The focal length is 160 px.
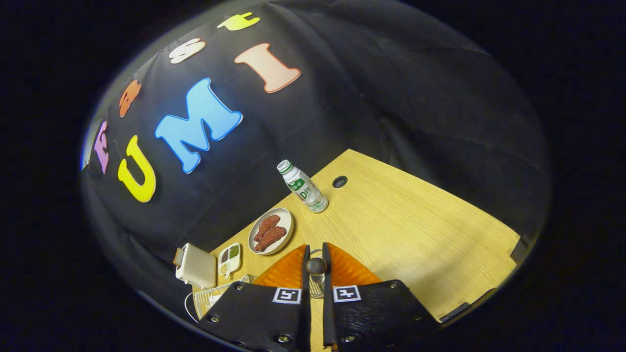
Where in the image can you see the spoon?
(316, 266)

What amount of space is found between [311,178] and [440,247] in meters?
0.545

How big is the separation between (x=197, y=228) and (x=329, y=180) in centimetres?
69.1

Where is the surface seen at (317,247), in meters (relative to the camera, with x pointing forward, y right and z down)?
(0.369, -0.002, 0.187)

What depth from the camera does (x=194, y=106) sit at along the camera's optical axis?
414mm

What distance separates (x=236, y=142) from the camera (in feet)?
1.782

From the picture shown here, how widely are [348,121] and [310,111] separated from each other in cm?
18.4

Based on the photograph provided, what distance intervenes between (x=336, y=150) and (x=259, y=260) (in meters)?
0.588

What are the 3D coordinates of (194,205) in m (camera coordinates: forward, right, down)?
(0.560, -0.553, 0.117)

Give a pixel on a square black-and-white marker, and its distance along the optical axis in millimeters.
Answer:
(287, 295), 63 millimeters

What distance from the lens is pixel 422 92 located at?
352mm

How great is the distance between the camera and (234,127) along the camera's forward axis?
0.519 meters

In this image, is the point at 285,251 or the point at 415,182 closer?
the point at 415,182

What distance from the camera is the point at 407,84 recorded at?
37.9 cm

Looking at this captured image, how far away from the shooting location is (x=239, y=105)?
1.604ft

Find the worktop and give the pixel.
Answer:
[406,229]

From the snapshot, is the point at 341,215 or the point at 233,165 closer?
the point at 341,215

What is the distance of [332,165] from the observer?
0.646 metres

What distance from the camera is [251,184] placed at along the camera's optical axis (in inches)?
24.68

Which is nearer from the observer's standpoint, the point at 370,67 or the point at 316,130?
the point at 370,67
